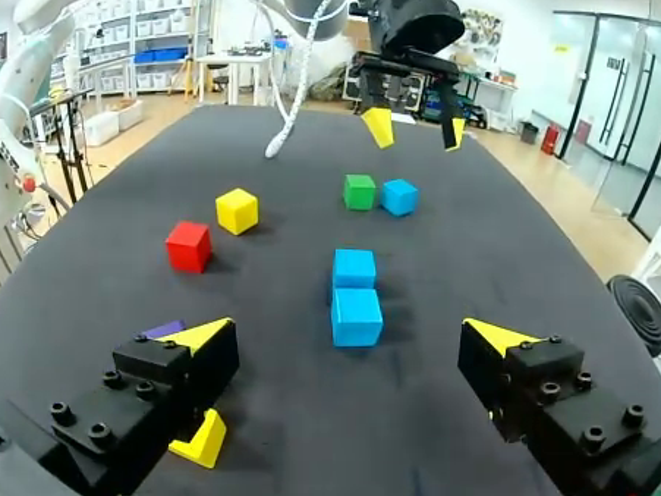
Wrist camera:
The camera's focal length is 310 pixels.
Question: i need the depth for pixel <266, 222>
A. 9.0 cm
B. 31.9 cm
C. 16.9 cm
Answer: B

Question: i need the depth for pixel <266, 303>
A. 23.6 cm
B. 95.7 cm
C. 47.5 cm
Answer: A

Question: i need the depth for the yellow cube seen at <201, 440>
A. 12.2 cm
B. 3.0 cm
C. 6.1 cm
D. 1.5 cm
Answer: A

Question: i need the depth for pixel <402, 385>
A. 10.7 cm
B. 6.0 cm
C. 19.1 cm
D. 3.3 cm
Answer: C

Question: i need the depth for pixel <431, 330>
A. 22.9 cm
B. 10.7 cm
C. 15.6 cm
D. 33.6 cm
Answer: A

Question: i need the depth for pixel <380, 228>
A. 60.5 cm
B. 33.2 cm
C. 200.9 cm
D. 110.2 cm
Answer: B

